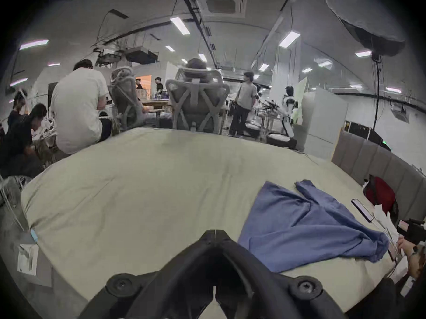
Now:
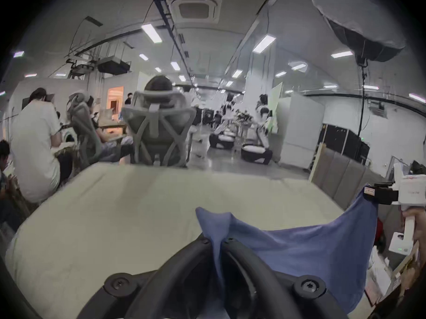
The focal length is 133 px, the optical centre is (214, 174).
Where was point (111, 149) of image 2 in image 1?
[151, 119]
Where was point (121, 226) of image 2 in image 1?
[169, 157]
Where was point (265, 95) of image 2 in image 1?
[291, 88]
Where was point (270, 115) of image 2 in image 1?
[296, 106]
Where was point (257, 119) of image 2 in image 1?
[283, 109]
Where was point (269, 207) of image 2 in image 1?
[293, 165]
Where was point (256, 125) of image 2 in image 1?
[282, 115]
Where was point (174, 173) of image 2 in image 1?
[211, 136]
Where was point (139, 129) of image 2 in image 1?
[180, 99]
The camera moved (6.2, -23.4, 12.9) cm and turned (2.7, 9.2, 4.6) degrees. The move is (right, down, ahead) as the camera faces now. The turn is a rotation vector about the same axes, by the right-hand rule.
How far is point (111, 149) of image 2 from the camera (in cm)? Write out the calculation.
Match in image 1: (151, 119)
Lens distortion: too large to triangulate
Depth by eye ≈ 104.1 cm
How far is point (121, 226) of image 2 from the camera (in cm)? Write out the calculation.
Match in image 1: (169, 157)
Lens distortion: too large to triangulate
Depth by eye ≈ 40.9 cm
